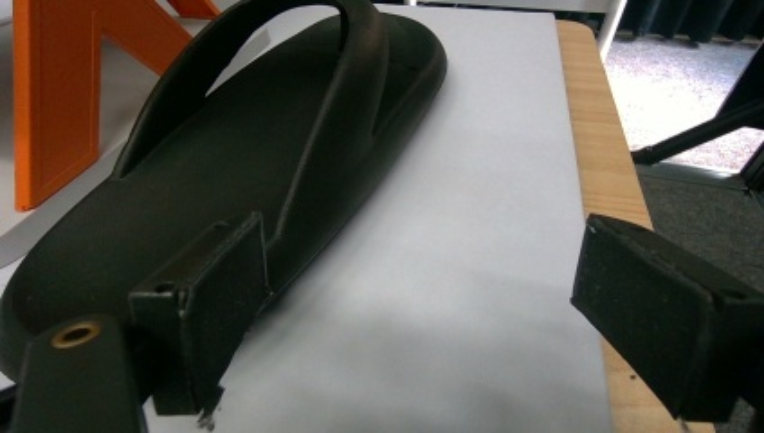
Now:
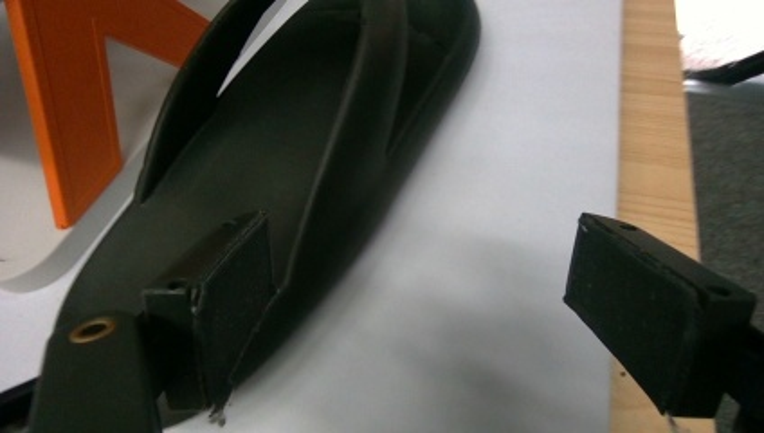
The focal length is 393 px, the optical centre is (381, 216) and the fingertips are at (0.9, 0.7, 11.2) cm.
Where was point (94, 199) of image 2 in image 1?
[65, 184]
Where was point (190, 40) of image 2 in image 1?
[176, 51]
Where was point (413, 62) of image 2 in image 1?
[390, 78]
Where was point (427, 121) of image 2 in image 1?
[406, 121]
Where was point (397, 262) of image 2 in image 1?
[382, 240]
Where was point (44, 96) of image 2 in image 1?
[32, 71]
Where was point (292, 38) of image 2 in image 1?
[276, 62]
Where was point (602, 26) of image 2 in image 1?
[548, 69]
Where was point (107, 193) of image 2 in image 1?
[78, 179]
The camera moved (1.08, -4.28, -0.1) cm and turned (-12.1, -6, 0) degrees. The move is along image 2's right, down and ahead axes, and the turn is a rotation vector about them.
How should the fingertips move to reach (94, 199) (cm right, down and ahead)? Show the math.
Same point in image 1: (65, 184)
Lens distortion: small
Corrected for the turn = (65, 184) rotated by (12.1, 6, 0) degrees = (117, 103)
Shift in y = 103 - 199 = -96 px
Pixels from centre = 103 - 216 = -113 px
Depth = (focal length * move down - pixels from centre * move ahead) / shift = (393 * (-4.28) - (-113) * (-0.1)) / (-96) = (-1682.04 - 11.3) / (-96) = -1693.34 / (-96) = 17.6 cm
Right of the camera: about -13.0 cm
Down from the camera: about -0.8 cm
From the fingertips = (right, down, depth) - fingertips = (-13.0, -0.8, 17.6) - (0.9, 0.7, 11.2) = (-13.9, -1.5, 6.4) cm
Between the fingers? no
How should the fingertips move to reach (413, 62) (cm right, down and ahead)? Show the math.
Same point in image 1: (390, 78)
Lens distortion: small
Corrected for the turn = (390, 78) rotated by (12.1, 6, 0) degrees = (435, -26)
Shift in y = -26 - 62 = -88 px
Pixels from centre = -26 - 216 = -242 px
Depth = (focal length * move down - pixels from centre * move ahead) / shift = (393 * (-4.28) - (-242) * (-0.1)) / (-88) = (-1682.04 - 24.2) / (-88) = -1706.24 / (-88) = 19.4 cm
Right of the camera = (x - centre x) * depth / focal length = (413 - 381) * 19.4 / 393 = 1.6 cm
Down from the camera = (y - centre y) * depth / focal length = (62 - 216) * 19.4 / 393 = -7.6 cm
From the fingertips = (right, down, depth) - fingertips = (1.6, -7.6, 19.4) - (0.9, 0.7, 11.2) = (0.7, -8.3, 8.2) cm
Between the fingers? no
